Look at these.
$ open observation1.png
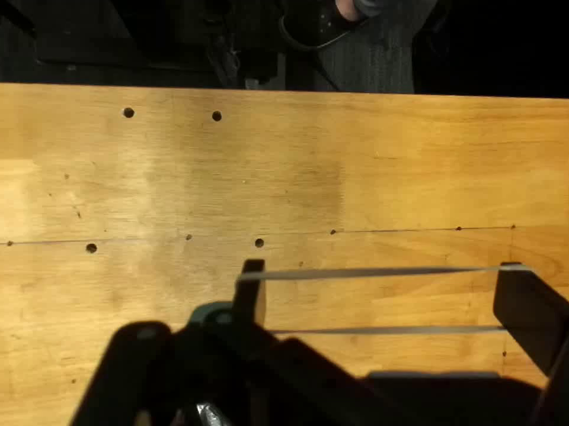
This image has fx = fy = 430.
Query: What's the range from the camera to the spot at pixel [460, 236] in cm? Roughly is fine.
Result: roughly 47 centimeters
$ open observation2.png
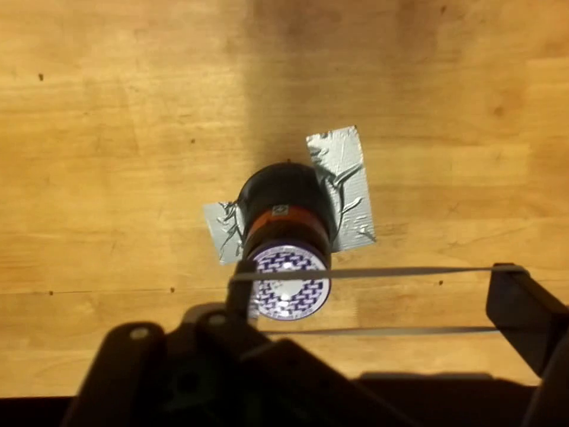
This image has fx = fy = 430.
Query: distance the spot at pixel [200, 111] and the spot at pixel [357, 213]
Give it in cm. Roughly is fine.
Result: roughly 18 centimeters
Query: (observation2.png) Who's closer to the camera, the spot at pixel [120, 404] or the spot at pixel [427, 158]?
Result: the spot at pixel [120, 404]
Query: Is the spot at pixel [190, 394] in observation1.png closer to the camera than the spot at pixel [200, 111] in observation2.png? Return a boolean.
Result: true
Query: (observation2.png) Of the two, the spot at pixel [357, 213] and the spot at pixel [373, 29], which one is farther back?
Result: the spot at pixel [357, 213]
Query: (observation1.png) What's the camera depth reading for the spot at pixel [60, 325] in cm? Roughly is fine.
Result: roughly 42 centimeters
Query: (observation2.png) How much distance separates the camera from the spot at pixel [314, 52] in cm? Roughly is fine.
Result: roughly 38 centimeters
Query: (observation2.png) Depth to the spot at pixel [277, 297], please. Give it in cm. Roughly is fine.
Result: roughly 32 centimeters
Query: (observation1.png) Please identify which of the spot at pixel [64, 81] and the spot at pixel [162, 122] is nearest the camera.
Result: the spot at pixel [162, 122]
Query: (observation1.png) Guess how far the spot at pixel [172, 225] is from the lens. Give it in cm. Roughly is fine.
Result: roughly 42 centimeters
